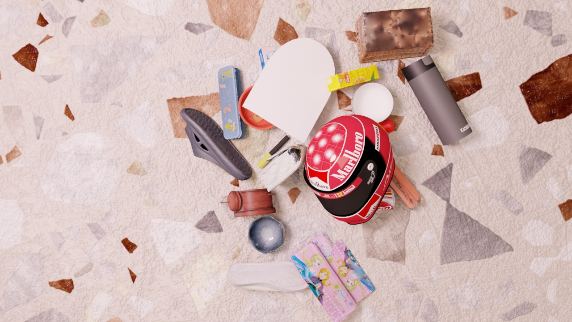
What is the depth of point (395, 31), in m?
1.042
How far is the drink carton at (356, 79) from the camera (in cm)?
111.1
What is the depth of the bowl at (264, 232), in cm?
118.5
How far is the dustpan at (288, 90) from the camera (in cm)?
112.3
